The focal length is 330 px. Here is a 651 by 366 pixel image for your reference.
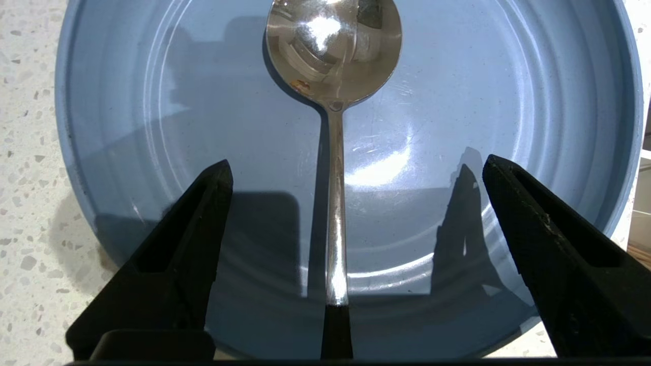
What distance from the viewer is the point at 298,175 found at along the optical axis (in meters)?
0.135

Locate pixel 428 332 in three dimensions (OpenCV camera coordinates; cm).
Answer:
(3.7, 5.1, 11.7)

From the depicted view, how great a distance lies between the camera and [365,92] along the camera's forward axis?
0.373ft

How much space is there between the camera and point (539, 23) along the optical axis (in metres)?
0.136

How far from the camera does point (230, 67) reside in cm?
13.9

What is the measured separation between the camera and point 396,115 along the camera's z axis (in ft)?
0.456

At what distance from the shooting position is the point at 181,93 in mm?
137

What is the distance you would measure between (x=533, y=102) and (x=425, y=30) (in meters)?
0.056

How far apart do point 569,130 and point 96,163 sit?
0.609 feet

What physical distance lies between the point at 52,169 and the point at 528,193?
175mm

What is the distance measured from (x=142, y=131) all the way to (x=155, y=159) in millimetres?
12

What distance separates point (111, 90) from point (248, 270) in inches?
3.45

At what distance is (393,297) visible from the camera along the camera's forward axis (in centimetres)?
12.5

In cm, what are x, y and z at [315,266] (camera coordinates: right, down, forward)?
(-0.3, 2.8, 12.1)

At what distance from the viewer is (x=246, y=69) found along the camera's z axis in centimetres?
14.0

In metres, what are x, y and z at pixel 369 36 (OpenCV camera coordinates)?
(0.016, -0.052, 0.112)

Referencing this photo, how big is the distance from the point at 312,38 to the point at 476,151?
8.1 cm

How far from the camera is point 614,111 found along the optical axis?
0.127 meters
